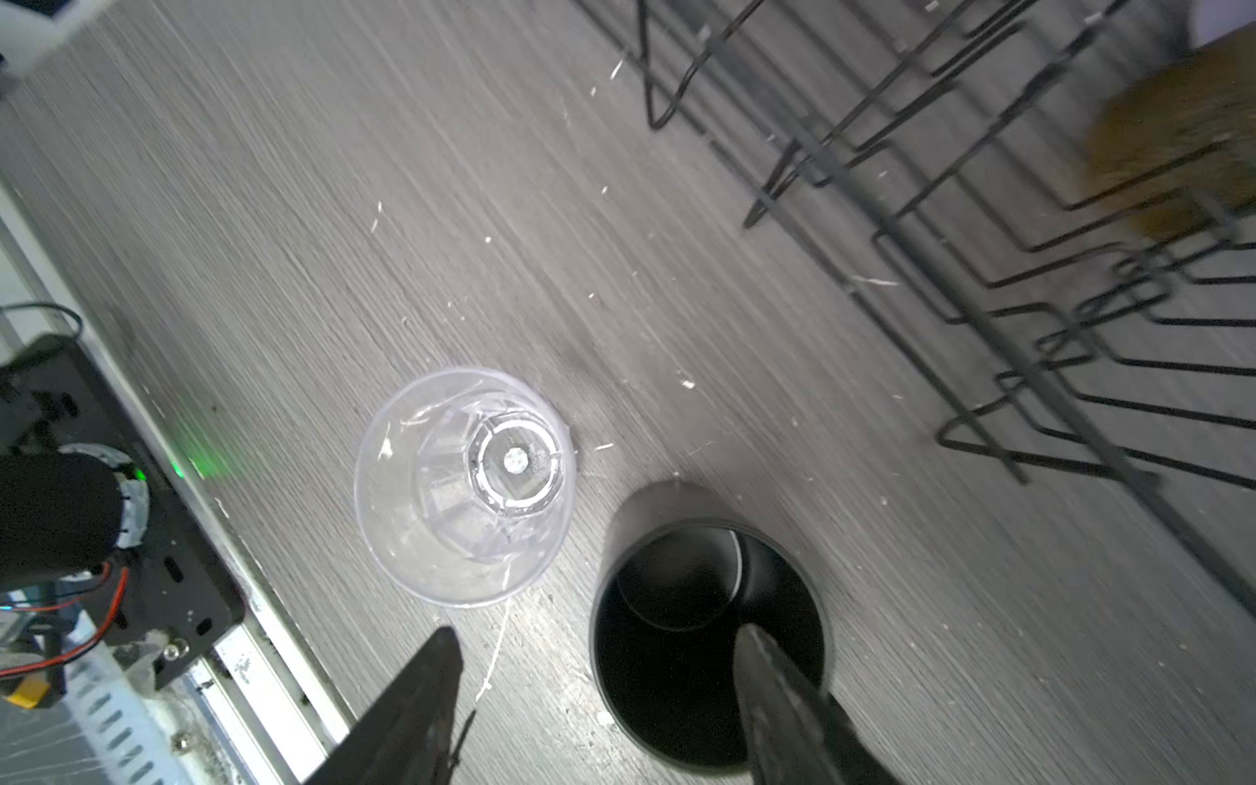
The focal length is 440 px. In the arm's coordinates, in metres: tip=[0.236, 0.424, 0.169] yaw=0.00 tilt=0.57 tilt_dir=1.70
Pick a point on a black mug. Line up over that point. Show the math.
Black mug: at (695, 574)
Spot straight below the gripper: (635, 525)
Error right in the image ~ 0.032 m
Error up in the image ~ -0.023 m
Image right, in the arm's axes = (cos(yaw), sin(yaw)) = (cos(0.00), sin(0.00)) = (1.000, 0.000)
Image up, in the arm's axes = (-sin(yaw), cos(yaw)) = (0.000, 1.000)
Move = error right * image right + error up * image up = 0.032 * (1.000, 0.000) + (-0.023) * (0.000, 1.000) = (0.032, -0.023) m
New position = tip + move = (0.236, 0.424) + (0.032, -0.023) = (0.268, 0.401) m
Distance to move = sqrt(0.032**2 + (-0.023)**2) = 0.039 m
Lined up before the move (within 0.02 m)? 0.039 >= 0.02, so no
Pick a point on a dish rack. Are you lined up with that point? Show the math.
Dish rack: at (896, 121)
Spot straight below the gripper: (635, 525)
Error right in the image ~ 0.139 m
Error up in the image ~ 0.203 m
Image right, in the arm's axes = (cos(yaw), sin(yaw)) = (cos(0.00), sin(0.00)) = (1.000, 0.000)
Image up, in the arm's axes = (-sin(yaw), cos(yaw)) = (0.000, 1.000)
Move = error right * image right + error up * image up = 0.139 * (1.000, 0.000) + 0.203 * (0.000, 1.000) = (0.139, 0.203) m
New position = tip + move = (0.236, 0.424) + (0.139, 0.203) = (0.375, 0.627) m
Distance to move = sqrt(0.139**2 + 0.203**2) = 0.246 m
Lined up (within 0.02 m)? 0.246 >= 0.02, so no
